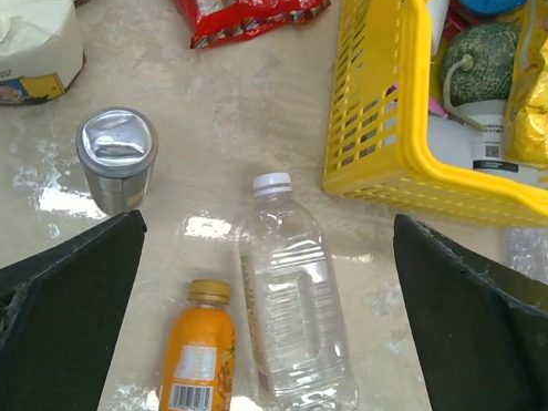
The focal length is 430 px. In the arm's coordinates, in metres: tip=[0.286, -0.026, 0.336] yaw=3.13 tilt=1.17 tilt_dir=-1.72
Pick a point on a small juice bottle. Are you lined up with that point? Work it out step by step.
Small juice bottle: pixel (198, 372)
Spot straight below the gripper: (181, 264)
Error right in the picture ≈ 0.015 m
Error up in the picture ≈ -0.093 m
Picture right, in the arm's axes = (cos(yaw), sin(yaw)) = (cos(3.13), sin(3.13)) = (-1.000, 0.012)
Picture up, in the arm's axes = (-sin(yaw), cos(yaw)) = (-0.012, -1.000)
Move = error right × picture right + error up × picture up = 0.015 × (-1.000, 0.012) + (-0.093) × (-0.012, -1.000) = (-0.014, 0.093) m
Target = tip + move = (0.286, -0.026) + (-0.014, 0.093) = (0.272, 0.067) m
Distance to move = √((-0.014)² + 0.093²) = 0.094 m
Lined up (within 0.02 m)? 0.094 ≥ 0.02, so no
